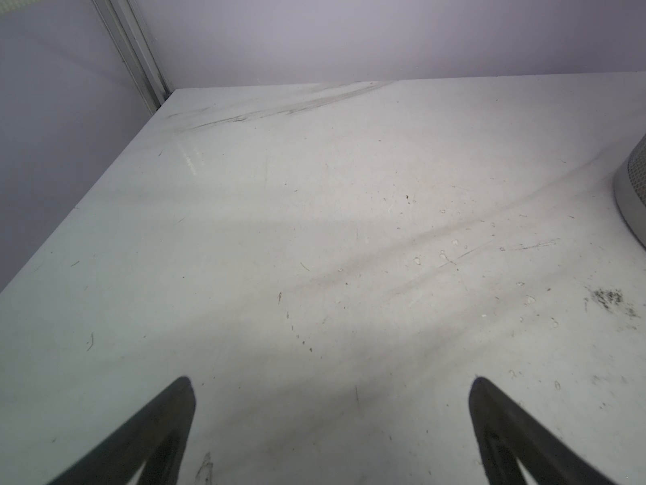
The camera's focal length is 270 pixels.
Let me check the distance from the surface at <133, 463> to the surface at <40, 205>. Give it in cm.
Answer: About 27.8 cm
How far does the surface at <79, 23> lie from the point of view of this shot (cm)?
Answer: About 30.7 cm
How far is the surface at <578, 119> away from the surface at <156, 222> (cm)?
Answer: About 42.8 cm
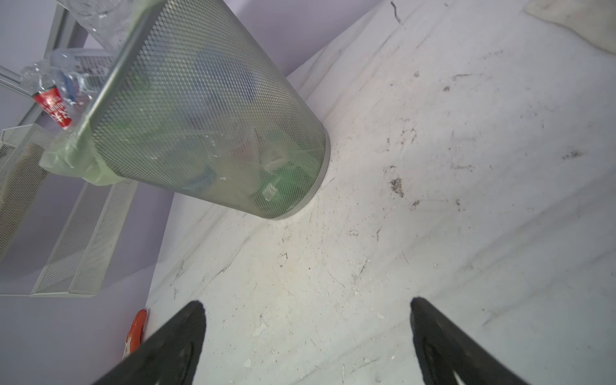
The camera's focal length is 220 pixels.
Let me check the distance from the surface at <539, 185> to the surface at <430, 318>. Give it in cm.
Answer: About 22.4 cm
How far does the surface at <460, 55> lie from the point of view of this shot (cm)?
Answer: About 29.8 cm
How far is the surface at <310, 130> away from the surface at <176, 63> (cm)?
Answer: About 19.7 cm
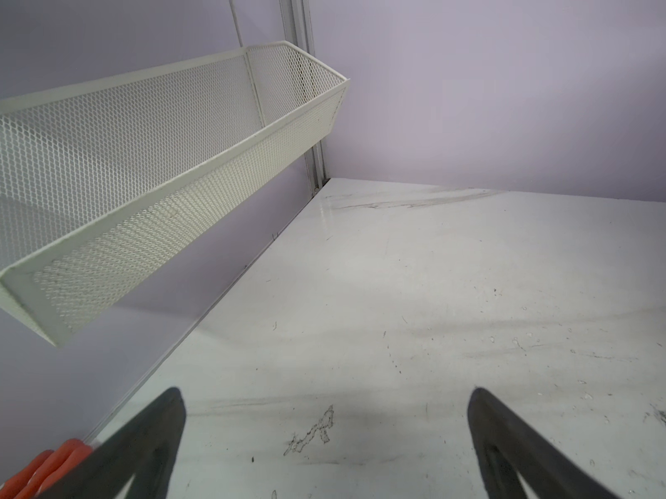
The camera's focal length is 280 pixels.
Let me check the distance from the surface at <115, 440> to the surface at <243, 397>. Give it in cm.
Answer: About 20.0 cm
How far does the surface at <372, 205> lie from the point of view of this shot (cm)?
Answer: About 47.2 cm
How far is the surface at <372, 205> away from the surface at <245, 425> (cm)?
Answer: About 34.4 cm
